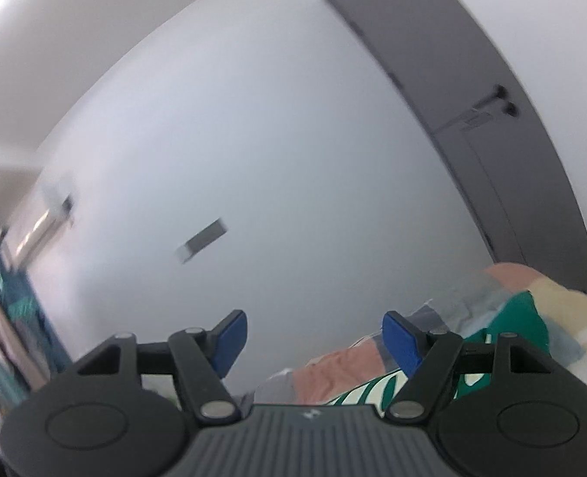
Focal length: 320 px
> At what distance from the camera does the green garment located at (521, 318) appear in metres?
About 0.30 m
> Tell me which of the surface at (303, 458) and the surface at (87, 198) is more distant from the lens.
The surface at (87, 198)
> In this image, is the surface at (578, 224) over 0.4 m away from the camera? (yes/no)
Yes
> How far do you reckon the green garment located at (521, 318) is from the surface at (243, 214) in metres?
About 1.59 m
